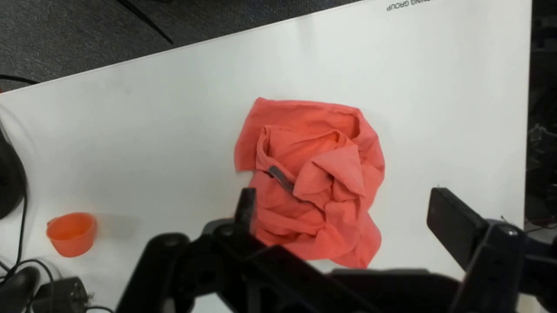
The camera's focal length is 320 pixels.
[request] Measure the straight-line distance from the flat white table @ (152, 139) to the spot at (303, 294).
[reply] The distance is about 421 mm.
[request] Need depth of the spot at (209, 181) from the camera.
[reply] Roughly 480 mm from the viewpoint.
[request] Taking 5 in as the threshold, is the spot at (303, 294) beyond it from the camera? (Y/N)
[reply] N
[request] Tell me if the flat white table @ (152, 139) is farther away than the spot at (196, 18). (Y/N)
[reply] N
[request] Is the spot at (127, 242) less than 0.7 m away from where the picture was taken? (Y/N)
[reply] Y
